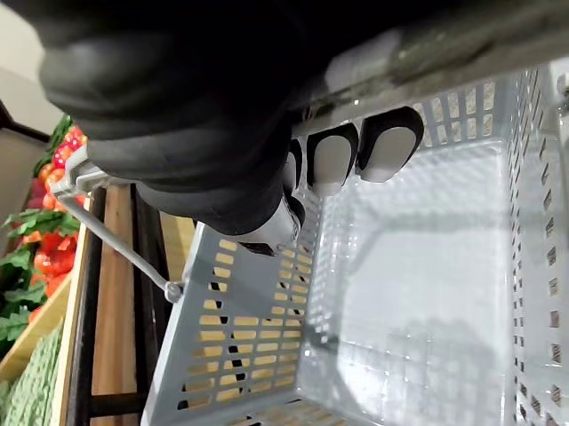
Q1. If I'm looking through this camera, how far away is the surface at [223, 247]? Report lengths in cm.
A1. 25.5 cm

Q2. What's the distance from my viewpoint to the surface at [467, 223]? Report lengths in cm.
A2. 27.6 cm

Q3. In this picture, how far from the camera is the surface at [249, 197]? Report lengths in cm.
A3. 7.1 cm

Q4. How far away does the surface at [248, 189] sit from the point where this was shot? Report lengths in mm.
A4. 68 mm

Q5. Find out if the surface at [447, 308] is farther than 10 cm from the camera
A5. Yes

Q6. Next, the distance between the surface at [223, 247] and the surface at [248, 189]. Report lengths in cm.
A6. 19.5 cm

